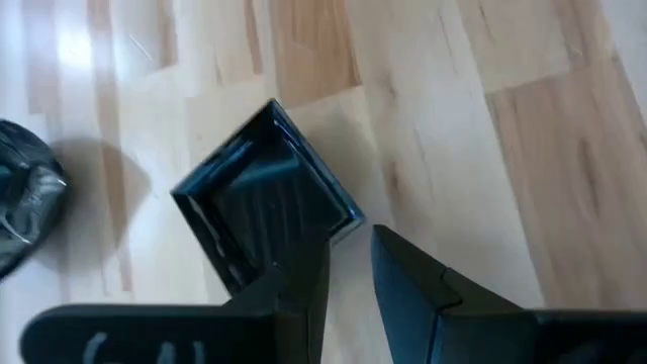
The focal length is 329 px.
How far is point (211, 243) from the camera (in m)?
0.14
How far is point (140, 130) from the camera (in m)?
0.17
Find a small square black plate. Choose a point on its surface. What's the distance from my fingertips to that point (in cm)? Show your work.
Where the fingertips would meet: pixel (355, 242), depth ≈ 11.0 cm
Small square black plate: pixel (265, 192), depth ≈ 13.9 cm
Ahead = object depth − fingertip depth = 13.9 − 11.0 = 2.9 cm
Right of the fingertips ≈ -3.6 cm
Down from the fingertips ≈ -1.6 cm
Straight-line distance = √(ahead² + right² + down²) = √(2.9² + (-3.6)² + (-1.6)²) = 4.9 cm
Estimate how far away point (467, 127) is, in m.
0.12
